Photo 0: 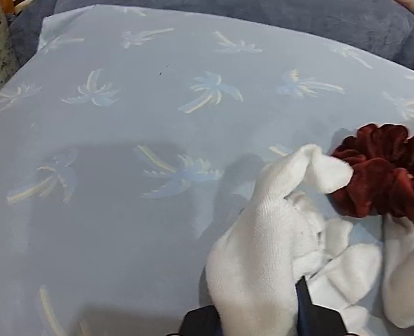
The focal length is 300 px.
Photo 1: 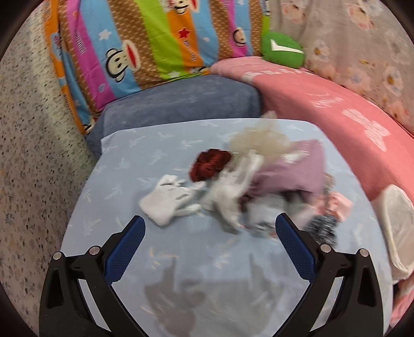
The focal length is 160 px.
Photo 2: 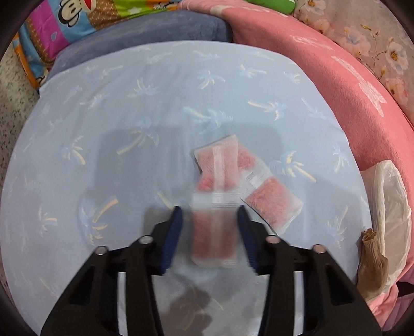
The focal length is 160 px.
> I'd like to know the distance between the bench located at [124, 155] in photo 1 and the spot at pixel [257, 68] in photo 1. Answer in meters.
0.820 metres
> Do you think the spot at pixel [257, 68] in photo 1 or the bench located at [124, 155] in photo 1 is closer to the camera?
the bench located at [124, 155] in photo 1
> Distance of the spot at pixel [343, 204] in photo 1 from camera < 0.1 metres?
nope
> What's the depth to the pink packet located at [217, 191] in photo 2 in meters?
0.133 metres
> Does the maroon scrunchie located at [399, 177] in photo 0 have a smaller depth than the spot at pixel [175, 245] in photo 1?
yep
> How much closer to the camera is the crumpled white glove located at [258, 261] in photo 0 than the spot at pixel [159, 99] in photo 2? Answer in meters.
0.076 metres
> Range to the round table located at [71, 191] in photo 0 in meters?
0.158 metres
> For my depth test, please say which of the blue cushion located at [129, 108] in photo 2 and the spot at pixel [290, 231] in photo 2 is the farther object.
the blue cushion located at [129, 108] in photo 2
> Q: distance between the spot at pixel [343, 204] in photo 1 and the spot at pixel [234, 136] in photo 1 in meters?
0.286 metres
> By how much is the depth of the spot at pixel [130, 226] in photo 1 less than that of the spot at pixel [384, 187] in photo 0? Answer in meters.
0.041 metres
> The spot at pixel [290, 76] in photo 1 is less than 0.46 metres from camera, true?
nope
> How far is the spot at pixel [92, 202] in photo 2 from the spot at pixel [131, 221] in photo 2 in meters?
0.047 metres
